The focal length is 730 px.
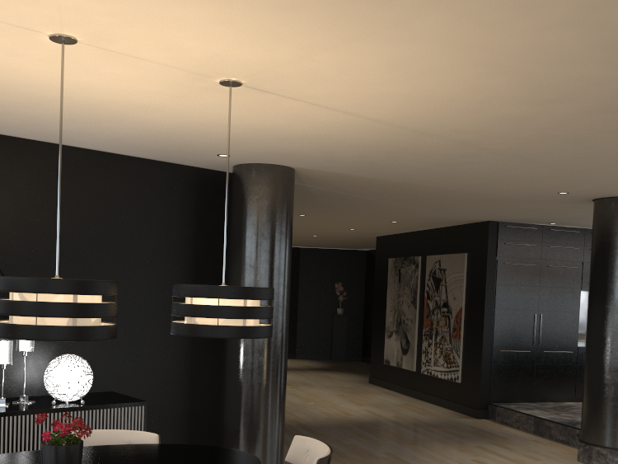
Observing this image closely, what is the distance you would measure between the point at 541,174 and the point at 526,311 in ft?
14.2

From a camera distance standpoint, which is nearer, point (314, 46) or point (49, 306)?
point (49, 306)

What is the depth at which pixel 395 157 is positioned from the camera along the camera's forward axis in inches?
228

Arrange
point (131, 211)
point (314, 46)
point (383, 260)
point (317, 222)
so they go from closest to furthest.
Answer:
point (314, 46)
point (131, 211)
point (317, 222)
point (383, 260)

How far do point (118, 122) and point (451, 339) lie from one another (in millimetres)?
7040

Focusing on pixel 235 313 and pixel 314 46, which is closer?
pixel 314 46

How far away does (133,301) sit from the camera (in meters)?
6.12

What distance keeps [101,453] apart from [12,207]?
2.52 meters

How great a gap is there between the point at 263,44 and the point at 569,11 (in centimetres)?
126

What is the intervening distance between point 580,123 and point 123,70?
2662mm

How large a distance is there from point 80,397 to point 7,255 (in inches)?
47.4

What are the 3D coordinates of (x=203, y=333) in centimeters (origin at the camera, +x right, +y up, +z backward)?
(-52, -50, -354)

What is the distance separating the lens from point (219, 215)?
6.73 m

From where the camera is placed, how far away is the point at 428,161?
590 centimetres

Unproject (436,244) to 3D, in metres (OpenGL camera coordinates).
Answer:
(1.98, -0.20, -11.42)

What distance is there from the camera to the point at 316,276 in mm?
17778

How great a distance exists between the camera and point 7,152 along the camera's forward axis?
216 inches

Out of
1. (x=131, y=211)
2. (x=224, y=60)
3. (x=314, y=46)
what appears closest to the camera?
(x=314, y=46)

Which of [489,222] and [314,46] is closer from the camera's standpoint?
[314,46]

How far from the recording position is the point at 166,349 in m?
6.30

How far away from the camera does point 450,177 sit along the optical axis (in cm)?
665

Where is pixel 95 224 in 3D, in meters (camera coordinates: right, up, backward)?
(-1.73, 0.06, -5.93)

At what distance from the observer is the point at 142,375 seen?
20.1 ft
